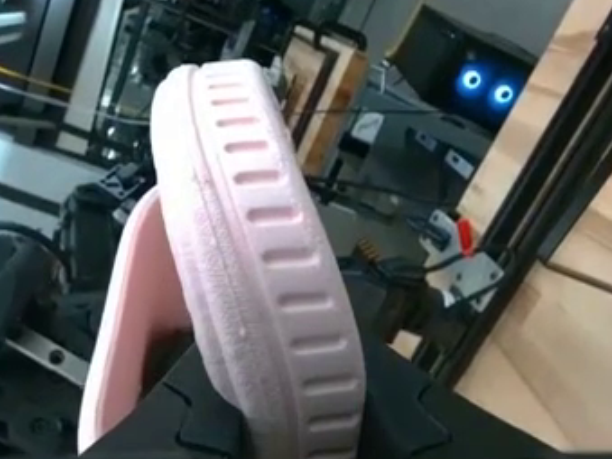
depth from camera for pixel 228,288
7.2 centimetres
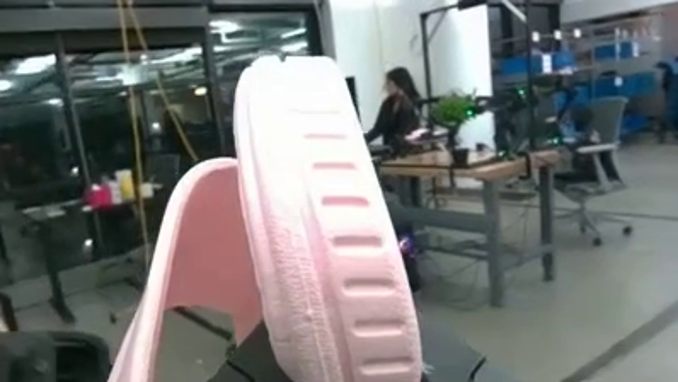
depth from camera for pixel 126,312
376.3 centimetres
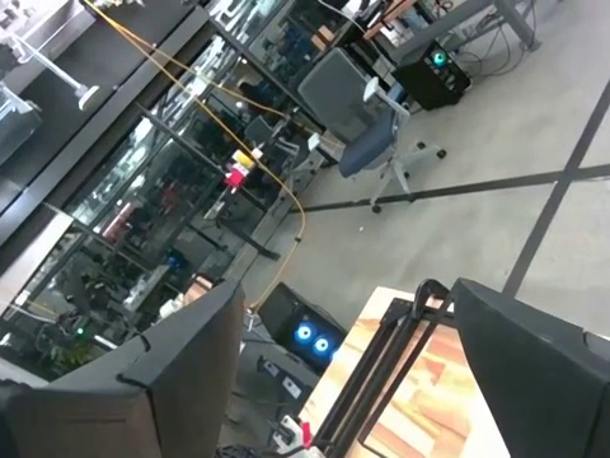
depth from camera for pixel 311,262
351.8 centimetres
